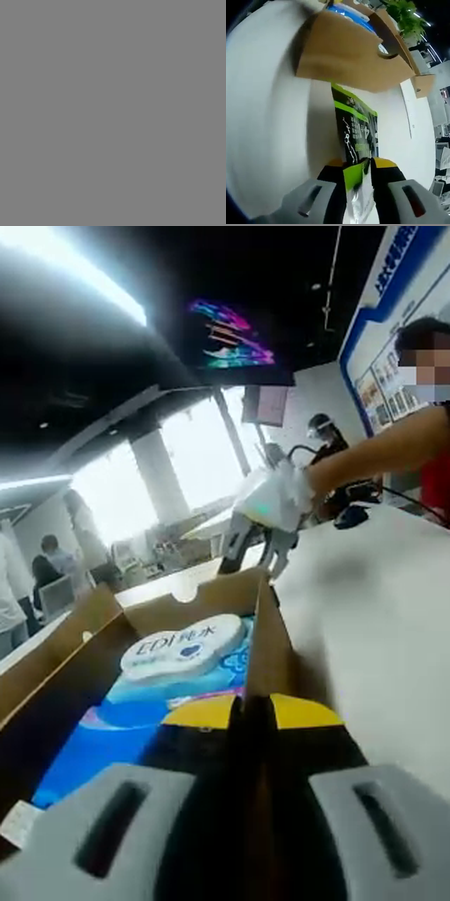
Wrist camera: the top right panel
the point at (403, 168) camera range:
186 millimetres.
the point at (426, 59) depth (from camera):
2915 millimetres.
measured depth of the point at (417, 151):
247 millimetres.
more distant of the point at (404, 116) / the point at (284, 73):
The point at (404, 116).
depth of the point at (294, 154):
103 millimetres.
